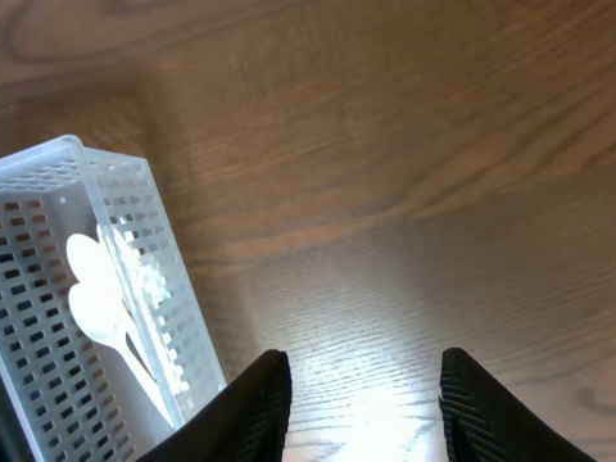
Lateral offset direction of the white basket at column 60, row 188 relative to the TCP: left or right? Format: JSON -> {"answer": "left"}
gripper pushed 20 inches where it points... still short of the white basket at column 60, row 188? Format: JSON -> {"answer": false}
